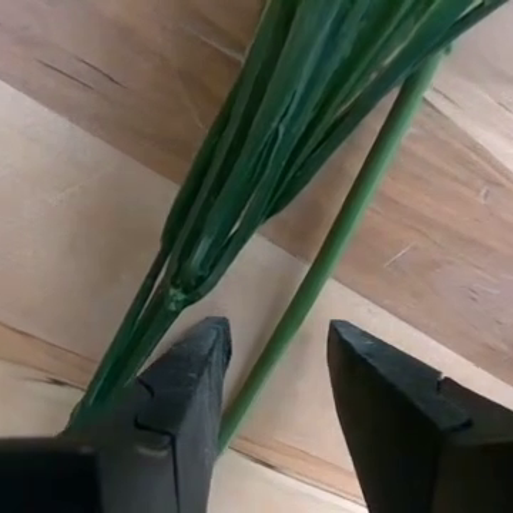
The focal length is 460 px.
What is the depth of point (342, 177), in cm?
10.2
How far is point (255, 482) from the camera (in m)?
0.127
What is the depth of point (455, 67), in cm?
10.0
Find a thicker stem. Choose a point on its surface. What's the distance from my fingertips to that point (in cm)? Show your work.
Where the fingertips would meet: at (283, 333), depth ≈ 10.9 cm
Thicker stem: at (396, 123), depth ≈ 9.7 cm
Ahead = object depth − fingertip depth = 9.7 − 10.9 = -1.2 cm
Right of the fingertips ≈ 2.3 cm
Down from the fingertips ≈ -4.6 cm
Total distance = √(ahead² + right² + down²) = √((-1.2)² + 2.3² + (-4.6)²) = 5.3 cm
